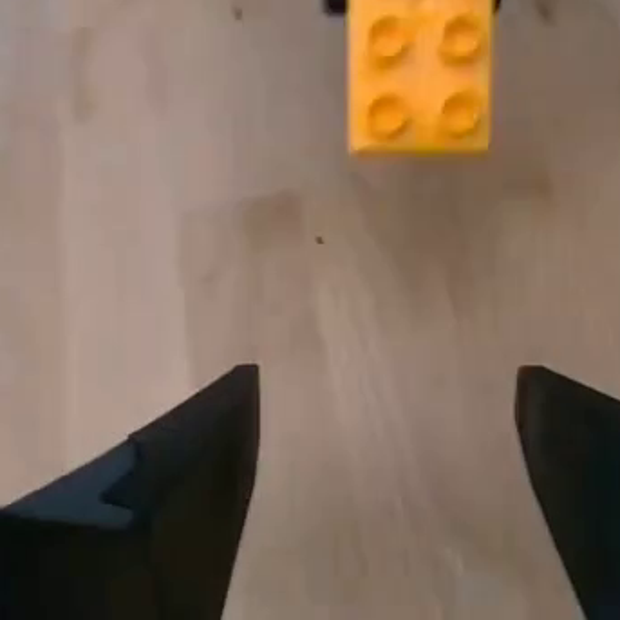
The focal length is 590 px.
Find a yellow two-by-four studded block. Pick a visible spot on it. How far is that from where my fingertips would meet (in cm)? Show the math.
Where the fingertips would meet: at (388, 402), depth ≈ 11.0 cm
Yellow two-by-four studded block: at (420, 8), depth ≈ 12.4 cm
Forward = object depth − fingertip depth = 12.4 − 11.0 = 1.4 cm
Right of the fingertips ≈ 0.8 cm
Down from the fingertips ≈ -8.1 cm
Straight-line distance = √(forward² + right² + down²) = √(1.4² + 0.8² + (-8.1)²) = 8.3 cm
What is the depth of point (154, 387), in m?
0.202
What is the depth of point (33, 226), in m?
0.227
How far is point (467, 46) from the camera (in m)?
0.125
